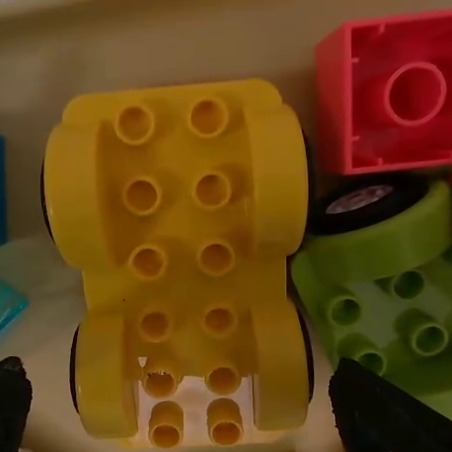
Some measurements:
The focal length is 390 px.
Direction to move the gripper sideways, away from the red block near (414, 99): left.
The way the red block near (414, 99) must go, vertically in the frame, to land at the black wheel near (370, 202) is down.
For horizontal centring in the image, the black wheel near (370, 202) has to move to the left.
